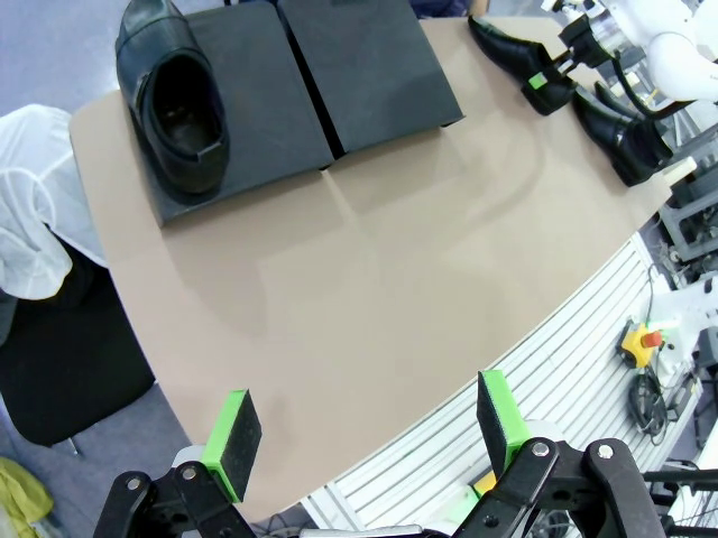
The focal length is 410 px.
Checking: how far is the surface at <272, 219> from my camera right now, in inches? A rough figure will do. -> Approx. 20 inches.
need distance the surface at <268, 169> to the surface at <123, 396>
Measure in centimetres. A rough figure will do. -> Approx. 69 centimetres.
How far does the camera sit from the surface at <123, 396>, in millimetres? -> Approx. 797 millimetres.
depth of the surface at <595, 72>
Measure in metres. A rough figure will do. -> Approx. 0.88 metres.
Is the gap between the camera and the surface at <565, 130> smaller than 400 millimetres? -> Nope.
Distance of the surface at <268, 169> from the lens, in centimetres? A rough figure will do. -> Approx. 44 centimetres.
